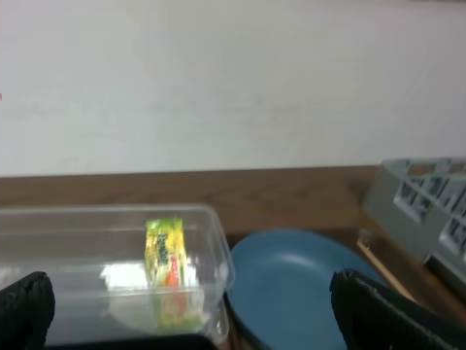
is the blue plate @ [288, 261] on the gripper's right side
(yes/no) Yes
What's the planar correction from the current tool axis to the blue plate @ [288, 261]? 14.3 centimetres to the right, 24.3 centimetres down
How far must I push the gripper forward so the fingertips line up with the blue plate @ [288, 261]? 28.9 centimetres
